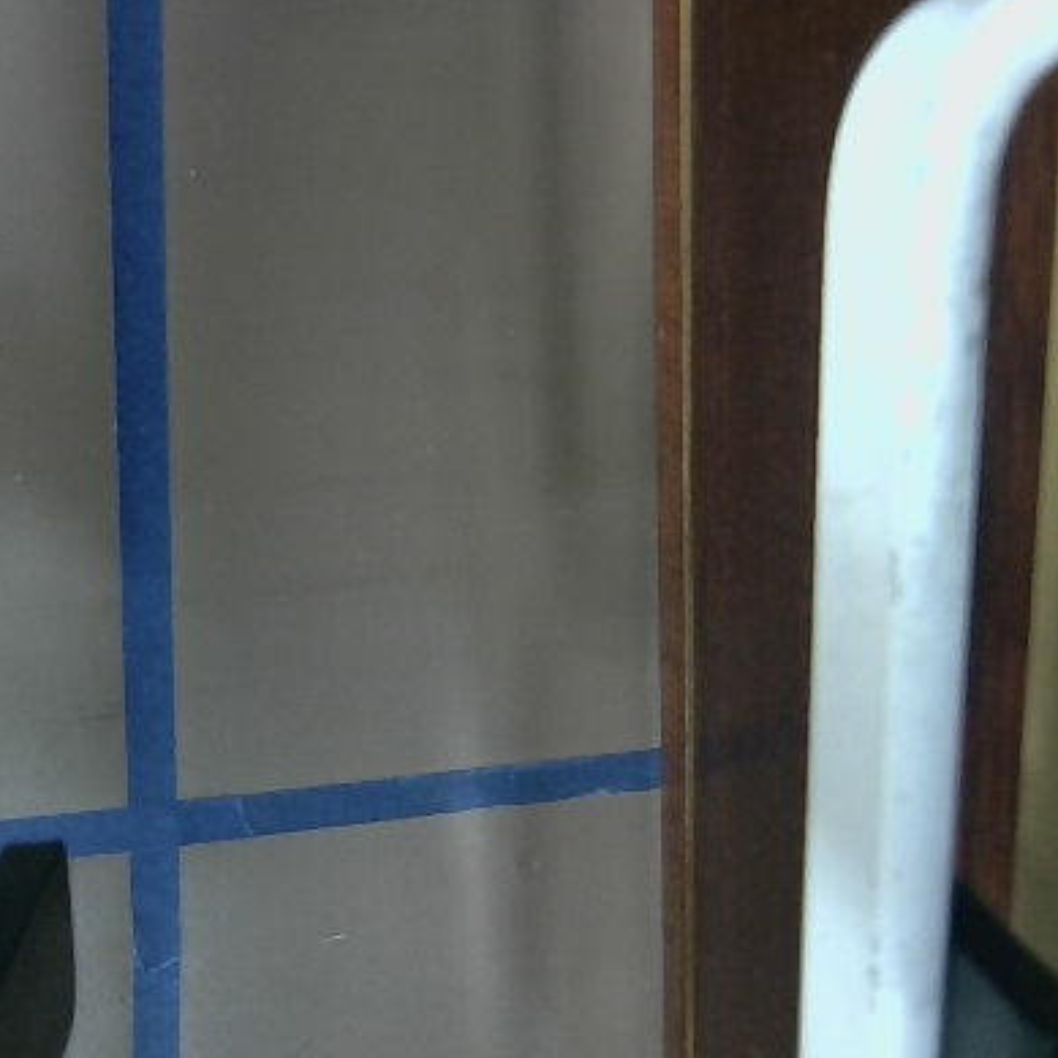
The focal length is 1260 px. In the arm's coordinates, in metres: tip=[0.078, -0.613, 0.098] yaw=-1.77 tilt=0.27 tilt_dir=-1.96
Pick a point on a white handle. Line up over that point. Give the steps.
White handle: pixel (882, 569)
Spot straight below the gripper: (280, 614)
Gap right in the image ≈ 0.038 m
Gap up in the image ≈ 0.043 m
Image right, in the arm's axes = (cos(yaw), sin(yaw)) = (cos(-1.77), sin(-1.77)) = (-0.198, -0.980)
Image up, in the arm's axes = (-sin(yaw), cos(yaw)) = (0.980, -0.198)
Move = gap right · image right + gap up · image up = 0.038 · (-0.198, -0.980) + 0.043 · (0.980, -0.198) = (0.035, -0.046) m
Goal = tip + move = (0.078, -0.613) + (0.035, -0.046) = (0.113, -0.659) m
Length of the move = √(0.035² + (-0.046)²) = 0.058 m
Lined up already (within 0.02 m)? 0.058 ≥ 0.02, so no
